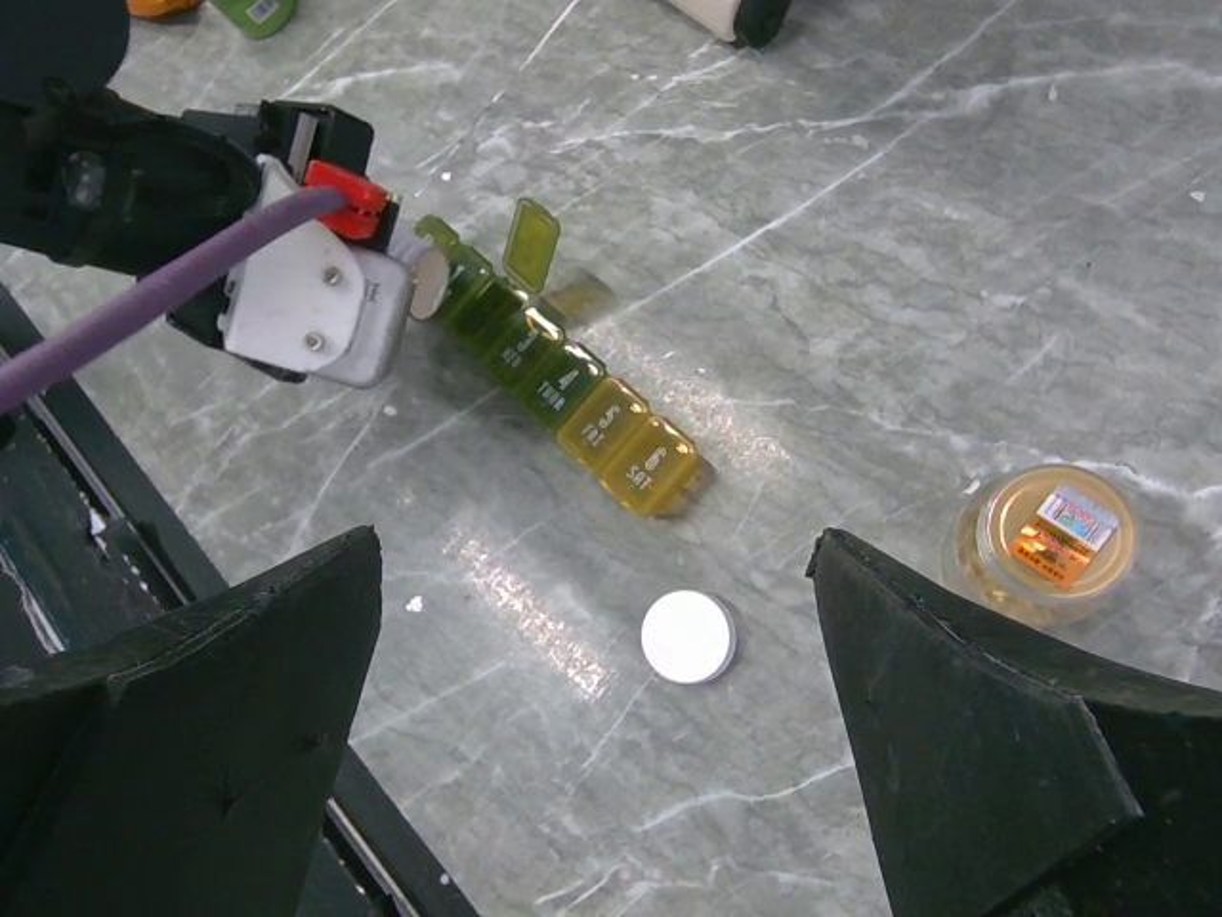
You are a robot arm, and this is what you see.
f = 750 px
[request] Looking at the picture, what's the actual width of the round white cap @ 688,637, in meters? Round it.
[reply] about 0.04 m
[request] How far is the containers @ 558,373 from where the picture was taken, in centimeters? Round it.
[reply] about 35 cm
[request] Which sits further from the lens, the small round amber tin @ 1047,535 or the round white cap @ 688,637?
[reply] the round white cap
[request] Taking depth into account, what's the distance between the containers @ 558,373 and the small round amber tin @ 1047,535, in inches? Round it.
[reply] about 8 in
